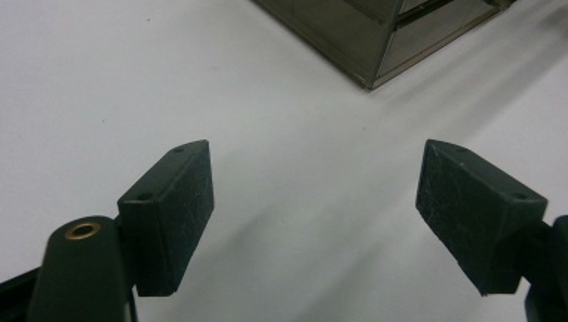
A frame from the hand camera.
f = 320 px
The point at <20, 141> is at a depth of 13.3 cm.
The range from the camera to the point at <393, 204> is 12.7 cm.
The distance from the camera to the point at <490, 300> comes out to 10.8 cm.
